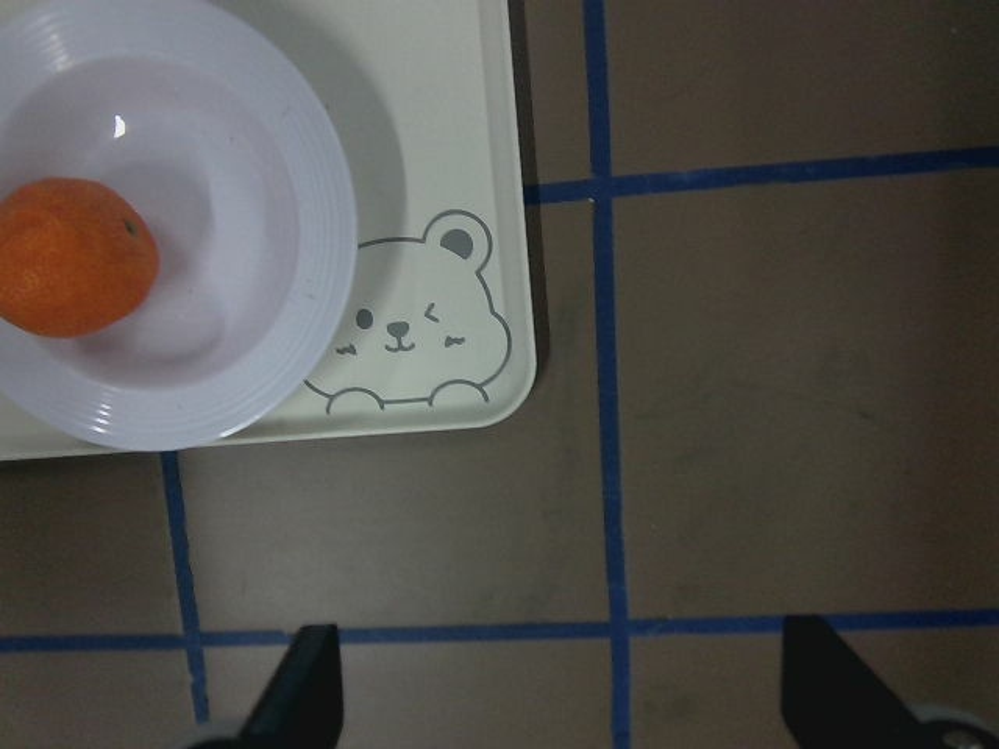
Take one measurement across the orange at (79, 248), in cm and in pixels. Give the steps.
Physical span ~ 7.2 cm
Edges: (79, 180), (79, 334)
Span in the image = 334 - 180 = 154 px
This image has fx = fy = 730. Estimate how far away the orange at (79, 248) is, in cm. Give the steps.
Distance = focal length * physical span / span in the image = 730 * 7.2 / 154 = 34.1 cm
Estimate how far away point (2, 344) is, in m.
0.372
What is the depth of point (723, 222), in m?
0.355
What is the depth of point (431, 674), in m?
0.408
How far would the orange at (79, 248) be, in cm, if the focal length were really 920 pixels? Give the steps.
Distance = focal length * physical span / span in the image = 920 * 7.2 / 154 = 43.0 cm
